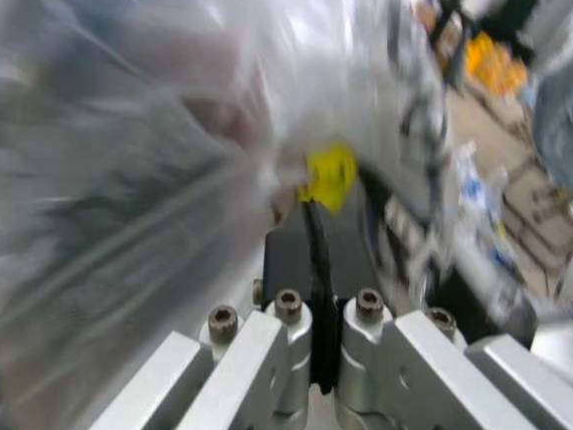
Input: For this image, is the camera closer to pixel column 282, row 311 or not, when compared with pixel column 213, row 423?
Output: No.
Input: What is the Euclidean distance between pixel column 281, row 247 and pixel column 282, row 311? Report lengths in centimeters. Number only.
Output: 2.8
Input: What is the direct line distance between pixel column 247, row 343 and pixel column 302, row 263? Report lengths in centimeters. Number only.
Output: 3.9
Input: Let me check the distance from pixel column 213, row 423 to pixel column 290, row 242. Report lengths in centimeters. Number only.
Output: 6.5
Input: How far does pixel column 302, row 263 lie from the point of view of this shot? Report lengths in centimeters. Number only.
Output: 10.7
Input: Please report the distance between the lens and pixel column 290, row 242. Report lengths in centimeters. Number only.
Output: 11.7
Input: Which sits closer to the camera, pixel column 281, row 247 or pixel column 247, row 343, in this frame?
Output: pixel column 247, row 343
Input: Looking at this photo, what's the depth of pixel column 226, row 394? Report lengths in centimeters. Number only.
Output: 6.2
